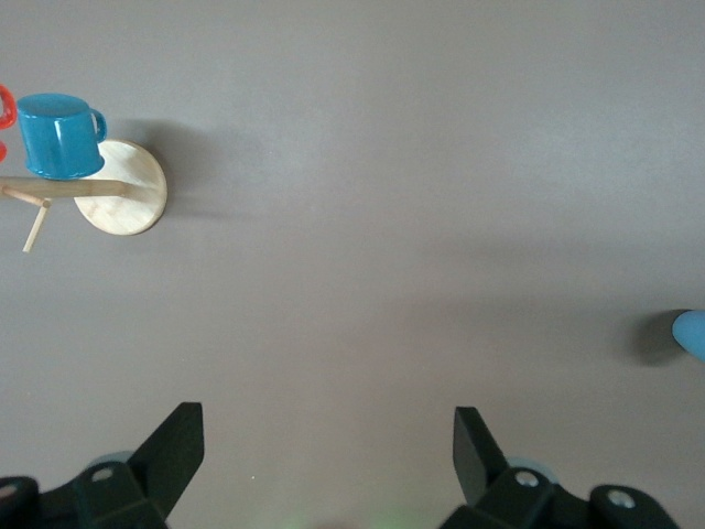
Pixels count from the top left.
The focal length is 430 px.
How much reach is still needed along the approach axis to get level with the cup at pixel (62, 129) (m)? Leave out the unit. 0.288
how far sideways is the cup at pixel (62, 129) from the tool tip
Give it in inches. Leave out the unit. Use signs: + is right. -11.5
